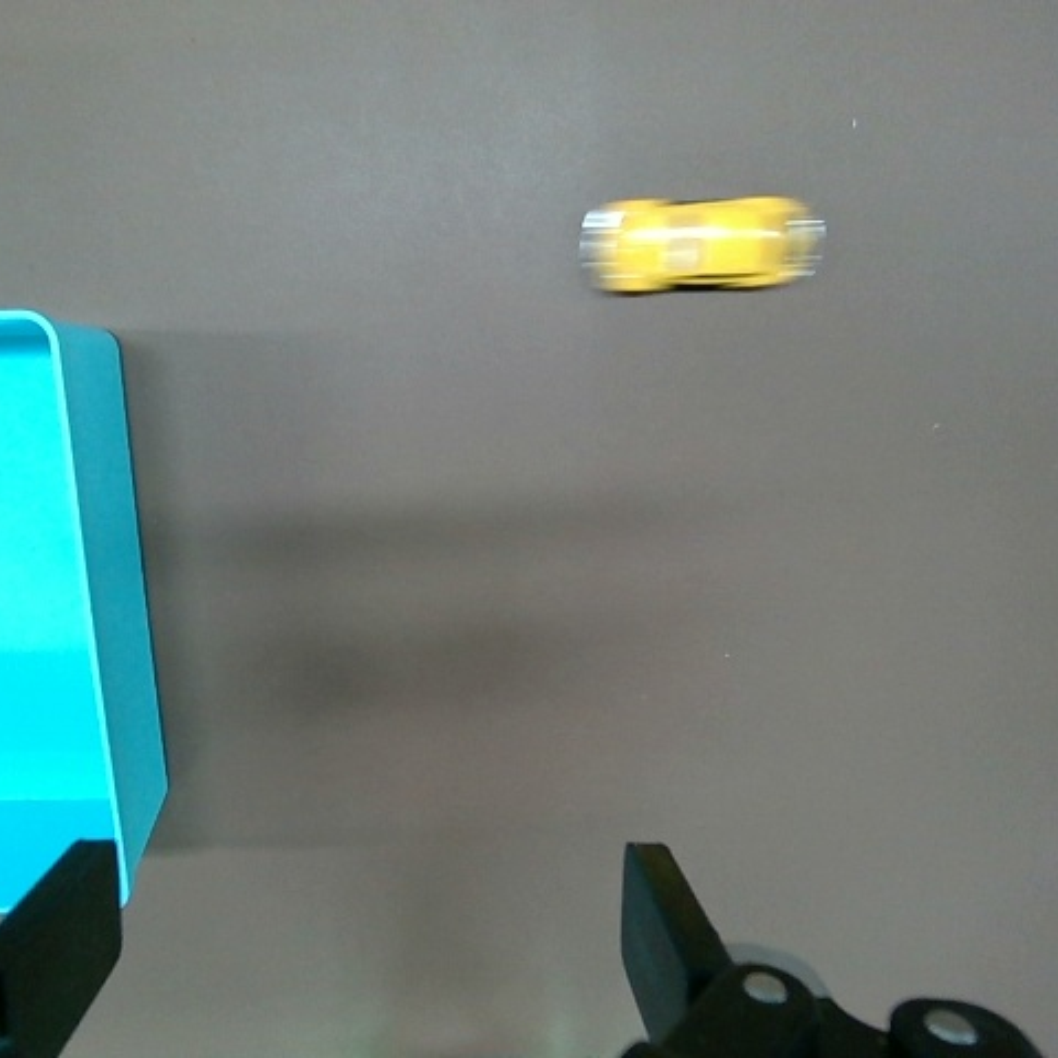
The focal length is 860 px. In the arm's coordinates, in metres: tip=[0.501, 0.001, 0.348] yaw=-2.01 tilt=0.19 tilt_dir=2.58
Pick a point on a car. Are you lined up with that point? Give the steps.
Car: at (702, 245)
Spot straight below the gripper: (425, 479)
Error right in the picture ≈ 0.156 m
Error up in the picture ≈ 0.130 m
Picture right, in the arm's axes = (cos(yaw), sin(yaw)) = (cos(-2.01), sin(-2.01)) = (-0.425, -0.905)
Picture up, in the arm's axes = (-sin(yaw), cos(yaw)) = (0.905, -0.425)
Move = error right · picture right + error up · picture up = 0.156 · (-0.425, -0.905) + 0.130 · (0.905, -0.425) = (0.051, -0.196) m
New position = tip + move = (0.501, 0.001) + (0.051, -0.196) = (0.552, -0.195) m
Distance to move = √(0.051² + (-0.196)²) = 0.203 m
Lined up (within 0.02 m)? 0.203 ≥ 0.02, so no
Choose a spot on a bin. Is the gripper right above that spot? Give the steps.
Bin: at (117, 596)
Spot straight below the gripper: (425, 479)
Error right in the picture ≈ -0.166 m
Error up in the picture ≈ -0.047 m
Picture right, in the arm's axes = (cos(yaw), sin(yaw)) = (cos(-2.01), sin(-2.01)) = (-0.425, -0.905)
Picture up, in the arm's axes = (-sin(yaw), cos(yaw)) = (0.905, -0.425)
Move = error right · picture right + error up · picture up = -0.166 · (-0.425, -0.905) + (-0.047) · (0.905, -0.425) = (0.028, 0.170) m
New position = tip + move = (0.501, 0.001) + (0.028, 0.170) = (0.529, 0.171) m
Distance to move = √(0.028² + 0.170²) = 0.172 m
Lined up (within 0.02 m)? 0.172 ≥ 0.02, so no
